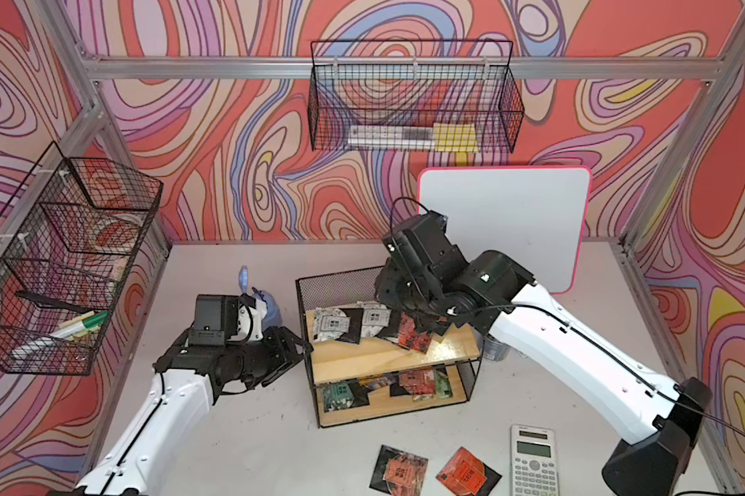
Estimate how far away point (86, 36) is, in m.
0.876
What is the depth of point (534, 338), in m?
0.491
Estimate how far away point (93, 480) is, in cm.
44.0
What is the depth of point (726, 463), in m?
0.922
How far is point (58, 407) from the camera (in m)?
0.856
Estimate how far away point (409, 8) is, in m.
0.857
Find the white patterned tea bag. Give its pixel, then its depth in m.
(329, 323), 0.861 m
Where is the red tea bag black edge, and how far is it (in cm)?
(398, 473), 85.9 cm
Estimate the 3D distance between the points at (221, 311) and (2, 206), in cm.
35.4
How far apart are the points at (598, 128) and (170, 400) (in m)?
0.970
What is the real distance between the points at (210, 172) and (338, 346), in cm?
55.3
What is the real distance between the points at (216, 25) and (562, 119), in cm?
70.3
